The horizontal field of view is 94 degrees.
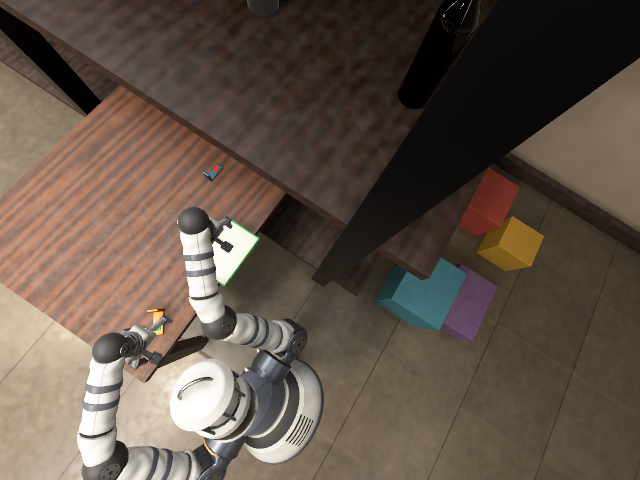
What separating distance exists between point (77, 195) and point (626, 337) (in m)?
3.437

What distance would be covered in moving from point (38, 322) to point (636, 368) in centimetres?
394.2

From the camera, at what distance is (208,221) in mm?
713

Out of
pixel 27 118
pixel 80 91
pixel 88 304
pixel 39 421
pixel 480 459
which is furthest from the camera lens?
pixel 27 118

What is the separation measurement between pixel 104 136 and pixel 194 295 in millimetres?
1023

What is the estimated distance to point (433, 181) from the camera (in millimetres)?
427

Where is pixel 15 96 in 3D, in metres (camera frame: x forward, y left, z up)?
(2.088, 2.143, 1.010)

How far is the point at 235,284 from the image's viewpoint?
1.940 metres

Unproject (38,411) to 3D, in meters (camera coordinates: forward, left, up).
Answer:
(1.666, 1.581, -0.963)

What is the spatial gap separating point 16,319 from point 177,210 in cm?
145.1

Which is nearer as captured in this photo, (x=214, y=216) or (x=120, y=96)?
(x=214, y=216)

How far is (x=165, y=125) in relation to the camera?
1314 mm

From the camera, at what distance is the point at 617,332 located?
213.6 centimetres

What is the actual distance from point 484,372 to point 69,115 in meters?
3.364

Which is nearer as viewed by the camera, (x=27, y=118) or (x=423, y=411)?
(x=423, y=411)

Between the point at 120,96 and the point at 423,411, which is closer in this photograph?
the point at 120,96

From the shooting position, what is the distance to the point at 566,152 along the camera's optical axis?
204.0 cm

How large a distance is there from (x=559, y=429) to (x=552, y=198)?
1631mm

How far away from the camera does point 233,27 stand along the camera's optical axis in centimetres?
87.7

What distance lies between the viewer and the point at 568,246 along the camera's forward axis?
7.416ft

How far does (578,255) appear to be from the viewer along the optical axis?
2251 mm

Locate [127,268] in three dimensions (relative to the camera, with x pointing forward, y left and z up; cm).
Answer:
(115.6, 75.0, -11.1)

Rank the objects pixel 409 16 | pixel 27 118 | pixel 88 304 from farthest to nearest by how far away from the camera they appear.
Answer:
pixel 27 118 → pixel 88 304 → pixel 409 16
